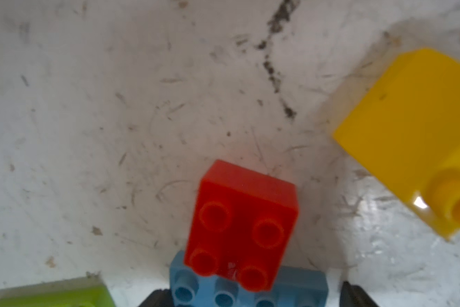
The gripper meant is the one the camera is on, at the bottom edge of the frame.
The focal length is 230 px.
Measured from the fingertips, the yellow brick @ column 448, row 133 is 8.4 cm away.
